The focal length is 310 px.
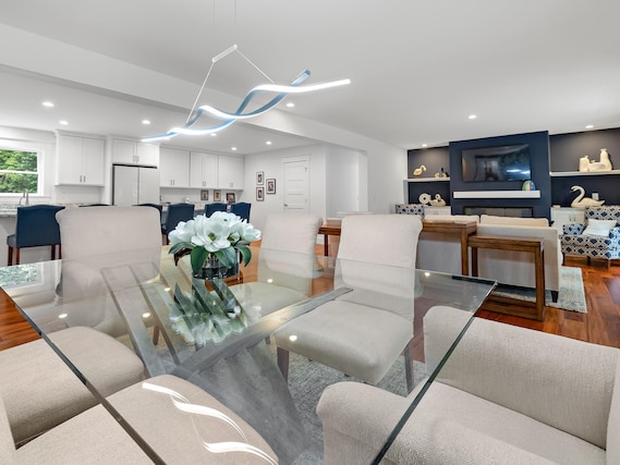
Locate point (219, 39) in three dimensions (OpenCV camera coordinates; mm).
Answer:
(-770, -1636, 2632)

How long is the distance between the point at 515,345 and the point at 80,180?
688 cm

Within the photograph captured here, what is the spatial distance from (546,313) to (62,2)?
4.54m

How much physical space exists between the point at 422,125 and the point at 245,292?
16.8 ft

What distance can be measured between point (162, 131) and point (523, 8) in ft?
18.1

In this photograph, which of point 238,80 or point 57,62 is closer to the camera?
point 57,62

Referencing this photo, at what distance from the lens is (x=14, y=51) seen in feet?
7.86

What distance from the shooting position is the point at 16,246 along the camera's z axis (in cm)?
331

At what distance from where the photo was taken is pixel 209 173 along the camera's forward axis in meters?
7.62

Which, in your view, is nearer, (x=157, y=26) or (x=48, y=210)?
(x=157, y=26)

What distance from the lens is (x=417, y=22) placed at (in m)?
2.46

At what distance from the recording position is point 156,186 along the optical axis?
6.43 m

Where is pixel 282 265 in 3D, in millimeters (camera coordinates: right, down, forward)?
(-187, 222, 2110)

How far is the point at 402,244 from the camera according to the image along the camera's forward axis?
1774 millimetres

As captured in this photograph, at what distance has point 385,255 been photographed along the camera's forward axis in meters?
1.84

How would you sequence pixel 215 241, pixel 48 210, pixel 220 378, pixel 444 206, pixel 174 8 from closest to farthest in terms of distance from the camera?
1. pixel 220 378
2. pixel 215 241
3. pixel 174 8
4. pixel 48 210
5. pixel 444 206

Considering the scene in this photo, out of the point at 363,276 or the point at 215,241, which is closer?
the point at 215,241

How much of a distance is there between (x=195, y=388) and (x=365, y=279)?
109cm

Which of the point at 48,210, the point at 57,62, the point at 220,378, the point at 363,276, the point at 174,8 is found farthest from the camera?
the point at 48,210

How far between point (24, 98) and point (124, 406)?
4.92 m

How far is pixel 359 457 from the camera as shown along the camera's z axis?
62cm

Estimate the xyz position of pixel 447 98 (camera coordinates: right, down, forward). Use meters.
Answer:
(1.83, -1.79, 4.19)

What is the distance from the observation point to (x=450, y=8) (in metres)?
2.29
